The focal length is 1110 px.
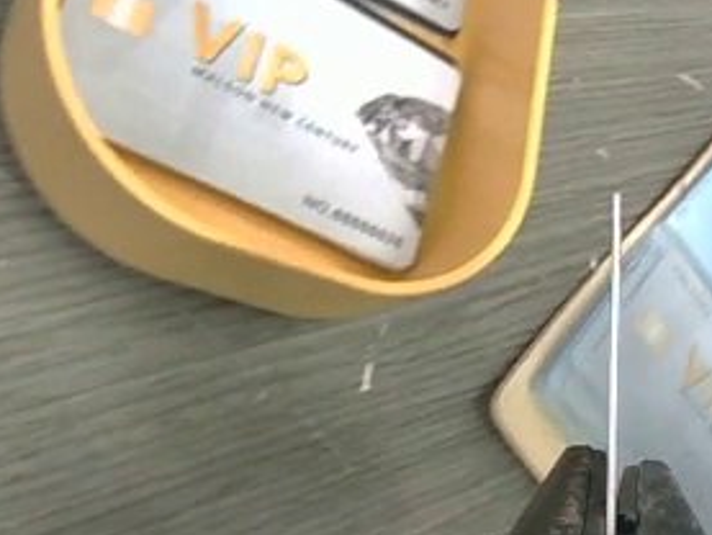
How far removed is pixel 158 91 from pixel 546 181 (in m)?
0.107

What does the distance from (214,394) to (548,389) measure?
87 millimetres

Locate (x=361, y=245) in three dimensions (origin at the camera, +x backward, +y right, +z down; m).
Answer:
(-0.255, 0.002, -0.005)

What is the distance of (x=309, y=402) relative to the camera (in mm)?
256

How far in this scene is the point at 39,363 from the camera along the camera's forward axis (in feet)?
0.761

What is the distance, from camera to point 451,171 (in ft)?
0.889

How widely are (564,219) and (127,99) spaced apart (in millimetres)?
119

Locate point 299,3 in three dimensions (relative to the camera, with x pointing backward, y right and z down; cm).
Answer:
(-26.0, -1.1, -5.8)

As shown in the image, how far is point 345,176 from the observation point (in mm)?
257

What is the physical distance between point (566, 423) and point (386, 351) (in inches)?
2.09

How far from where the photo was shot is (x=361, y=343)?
265 millimetres

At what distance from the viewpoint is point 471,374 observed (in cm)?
27.7

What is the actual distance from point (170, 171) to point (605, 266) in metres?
0.120

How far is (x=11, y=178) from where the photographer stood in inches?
9.36

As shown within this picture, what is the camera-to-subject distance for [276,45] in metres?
0.256

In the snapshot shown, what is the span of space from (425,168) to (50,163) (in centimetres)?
8.4

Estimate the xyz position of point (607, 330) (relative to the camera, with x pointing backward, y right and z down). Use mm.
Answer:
(-295, 68, 17)

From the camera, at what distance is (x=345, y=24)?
0.265 m
